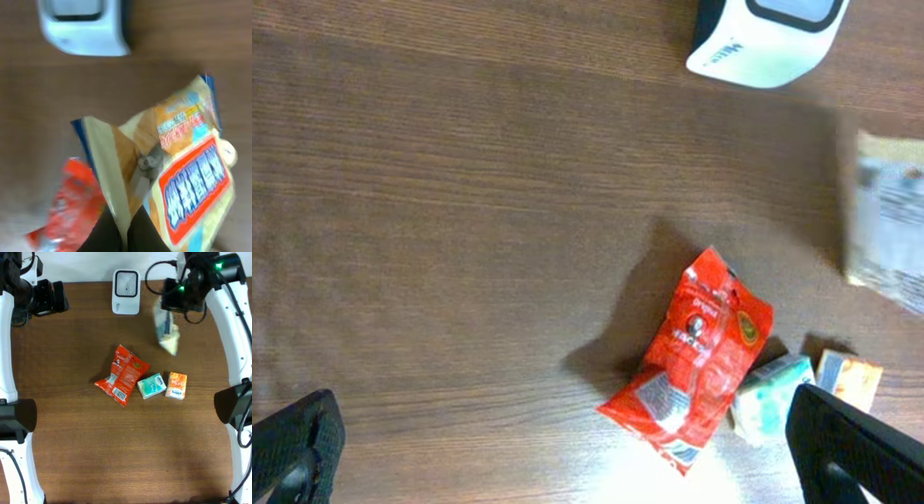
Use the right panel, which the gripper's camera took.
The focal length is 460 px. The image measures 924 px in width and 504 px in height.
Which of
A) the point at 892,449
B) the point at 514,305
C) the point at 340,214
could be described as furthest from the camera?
the point at 514,305

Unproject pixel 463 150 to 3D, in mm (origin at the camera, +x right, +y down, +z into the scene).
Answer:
(-90, -73, 325)

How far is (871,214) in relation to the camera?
0.39m

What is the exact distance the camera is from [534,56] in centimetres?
33.2

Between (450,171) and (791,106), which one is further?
(791,106)

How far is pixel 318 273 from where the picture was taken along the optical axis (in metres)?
0.31

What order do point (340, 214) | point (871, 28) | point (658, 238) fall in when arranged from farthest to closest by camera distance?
1. point (871, 28)
2. point (658, 238)
3. point (340, 214)

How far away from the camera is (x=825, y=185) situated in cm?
41.3

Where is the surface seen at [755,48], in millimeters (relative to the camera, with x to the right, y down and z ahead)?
(116, -142, 320)

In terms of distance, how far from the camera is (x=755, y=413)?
15.38 inches

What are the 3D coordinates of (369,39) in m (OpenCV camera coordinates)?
(-0.148, -0.144, 0.301)

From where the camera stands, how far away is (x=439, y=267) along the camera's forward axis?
0.33m

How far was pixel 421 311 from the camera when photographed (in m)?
0.33

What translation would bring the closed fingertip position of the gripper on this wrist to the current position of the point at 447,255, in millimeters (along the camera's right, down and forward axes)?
(-99, -31, 235)

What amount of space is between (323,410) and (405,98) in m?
0.27

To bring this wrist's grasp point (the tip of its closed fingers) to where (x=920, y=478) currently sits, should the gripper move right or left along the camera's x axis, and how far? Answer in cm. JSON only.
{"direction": "right", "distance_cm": 5.1}

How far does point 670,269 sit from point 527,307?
0.12 m

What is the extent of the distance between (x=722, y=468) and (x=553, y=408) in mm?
172

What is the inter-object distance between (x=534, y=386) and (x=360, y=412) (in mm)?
129

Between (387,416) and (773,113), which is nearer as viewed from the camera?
(387,416)

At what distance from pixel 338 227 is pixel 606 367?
0.23 m

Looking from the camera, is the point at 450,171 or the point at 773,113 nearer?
the point at 450,171

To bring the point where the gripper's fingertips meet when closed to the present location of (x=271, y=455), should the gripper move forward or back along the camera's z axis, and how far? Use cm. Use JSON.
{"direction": "back", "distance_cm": 2.2}

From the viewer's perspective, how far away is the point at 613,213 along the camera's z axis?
1.185ft

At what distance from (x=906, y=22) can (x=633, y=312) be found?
36.2 centimetres

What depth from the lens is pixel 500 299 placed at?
1.127 ft

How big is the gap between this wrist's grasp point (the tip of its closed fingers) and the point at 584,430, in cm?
30.1
